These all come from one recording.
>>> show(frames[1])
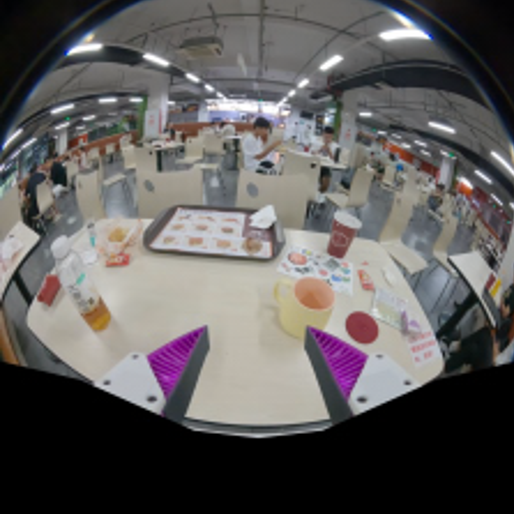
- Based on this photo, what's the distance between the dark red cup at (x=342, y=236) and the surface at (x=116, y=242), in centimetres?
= 65.1
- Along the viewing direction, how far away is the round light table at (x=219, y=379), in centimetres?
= 28.8
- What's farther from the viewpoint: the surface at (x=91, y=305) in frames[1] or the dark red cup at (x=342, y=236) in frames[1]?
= dark red cup at (x=342, y=236) in frames[1]
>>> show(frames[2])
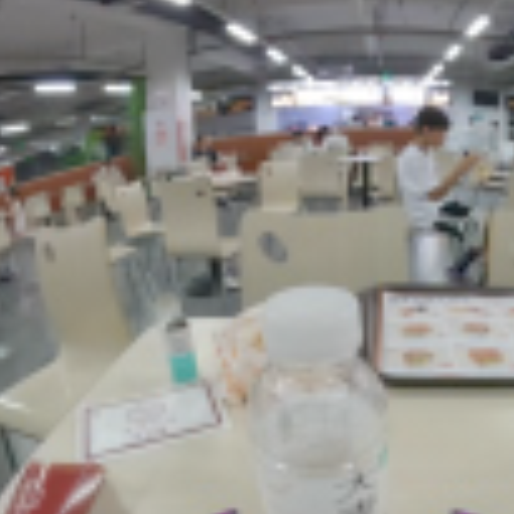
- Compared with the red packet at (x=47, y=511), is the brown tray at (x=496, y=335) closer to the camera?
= No
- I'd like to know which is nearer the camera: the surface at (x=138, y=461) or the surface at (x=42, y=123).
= surface at (x=138, y=461)
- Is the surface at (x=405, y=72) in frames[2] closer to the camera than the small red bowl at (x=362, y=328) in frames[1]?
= No
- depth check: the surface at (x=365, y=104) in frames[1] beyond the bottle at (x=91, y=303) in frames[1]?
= Yes
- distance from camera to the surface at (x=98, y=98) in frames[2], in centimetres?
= 782.0
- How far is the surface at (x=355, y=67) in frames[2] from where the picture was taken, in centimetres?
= 748.6
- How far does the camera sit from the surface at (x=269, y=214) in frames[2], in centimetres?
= 92.7
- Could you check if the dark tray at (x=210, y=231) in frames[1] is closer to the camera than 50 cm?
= No
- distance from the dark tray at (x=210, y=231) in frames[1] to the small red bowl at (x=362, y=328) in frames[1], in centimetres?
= 51.4
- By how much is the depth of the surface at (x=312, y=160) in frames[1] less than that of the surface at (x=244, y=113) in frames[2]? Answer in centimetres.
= 627.1
